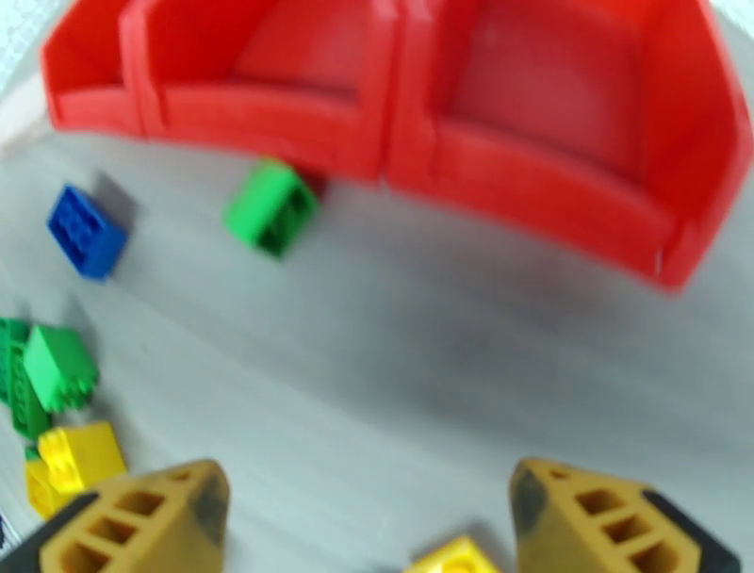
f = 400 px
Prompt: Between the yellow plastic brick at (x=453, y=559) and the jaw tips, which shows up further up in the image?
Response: The jaw tips are further up in the image.

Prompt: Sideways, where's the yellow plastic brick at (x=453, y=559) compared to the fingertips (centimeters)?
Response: 3 centimeters right, more or less.

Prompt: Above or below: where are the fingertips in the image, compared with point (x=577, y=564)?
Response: In the image, the fingertips are above point (x=577, y=564).

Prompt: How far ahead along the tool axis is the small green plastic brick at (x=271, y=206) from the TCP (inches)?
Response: Close to 3 inches.

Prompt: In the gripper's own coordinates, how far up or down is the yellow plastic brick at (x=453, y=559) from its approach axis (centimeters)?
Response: Move 7 centimeters down.

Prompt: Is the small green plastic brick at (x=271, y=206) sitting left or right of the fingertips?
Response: The answer is left.

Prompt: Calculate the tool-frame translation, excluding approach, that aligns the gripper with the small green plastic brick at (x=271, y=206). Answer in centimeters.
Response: It's 4 centimeters left and 5 centimeters up.

